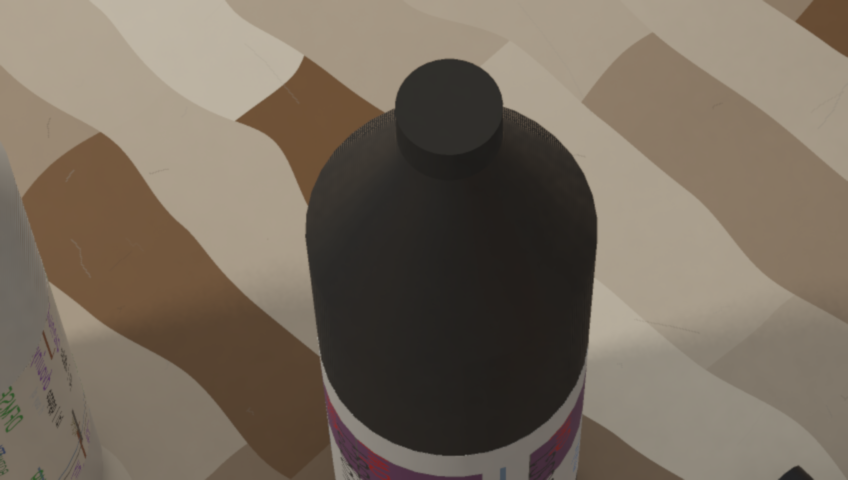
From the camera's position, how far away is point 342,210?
85.7 centimetres

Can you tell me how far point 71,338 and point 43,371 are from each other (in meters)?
0.154

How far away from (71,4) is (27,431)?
0.257 meters

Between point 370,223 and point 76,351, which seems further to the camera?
point 76,351

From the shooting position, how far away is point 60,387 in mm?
992

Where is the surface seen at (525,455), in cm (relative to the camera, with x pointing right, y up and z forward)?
(3.3, -7.0, 94.8)

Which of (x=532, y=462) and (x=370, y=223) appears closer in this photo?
(x=370, y=223)

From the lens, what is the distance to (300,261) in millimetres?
1131

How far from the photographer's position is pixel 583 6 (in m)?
1.176

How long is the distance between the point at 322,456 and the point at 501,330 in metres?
0.254

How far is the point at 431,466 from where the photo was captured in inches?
37.04

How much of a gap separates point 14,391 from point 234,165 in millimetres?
223

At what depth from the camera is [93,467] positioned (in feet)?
3.519

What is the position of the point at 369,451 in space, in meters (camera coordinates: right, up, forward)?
(-0.018, -0.069, 0.954)

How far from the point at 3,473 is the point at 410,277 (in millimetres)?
213

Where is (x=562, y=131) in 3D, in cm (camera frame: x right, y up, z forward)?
(5.5, 4.3, 115.3)

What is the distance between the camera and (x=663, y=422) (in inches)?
43.32

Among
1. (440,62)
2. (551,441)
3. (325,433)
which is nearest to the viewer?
(440,62)

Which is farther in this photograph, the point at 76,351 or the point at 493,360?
the point at 76,351

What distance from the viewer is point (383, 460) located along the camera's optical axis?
95.3cm

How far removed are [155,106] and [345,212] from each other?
319 millimetres

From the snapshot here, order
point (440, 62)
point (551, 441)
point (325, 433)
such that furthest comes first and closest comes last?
point (325, 433), point (551, 441), point (440, 62)

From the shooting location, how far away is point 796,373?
3.634 feet
